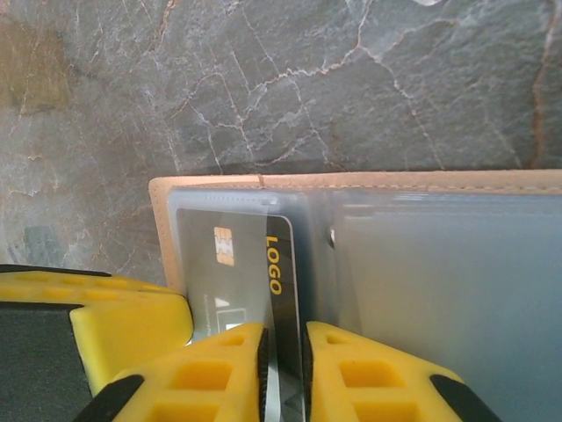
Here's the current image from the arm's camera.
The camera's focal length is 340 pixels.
Operator: Tell me the distance from the viewpoint to point [104, 20].
(1) 13.2cm (2) 7.6cm
Robot: 1
Operator: Point [200, 174] vs point [168, 376]: is the first one farther from the camera?
(1) No (2) Yes
Robot: 2
Operator: Check whether the distance from the camera to point [274, 273] exceeds 4cm.
(1) No (2) Yes
Robot: 2
Operator: Need depth of point [543, 395] from the camera.
(1) 6.2cm (2) 3.6cm
Robot: 1
Operator: Calculate the distance from point [200, 174] to point [543, 395].
(1) 10.3cm (2) 6.1cm
Robot: 1
Operator: How far does the camera sit from point [421, 167]?
(1) 4.0cm (2) 7.2cm
Robot: 2
Operator: Now find how far point [168, 376] is from point [104, 20].
(1) 13.4cm (2) 20.6cm
Robot: 1
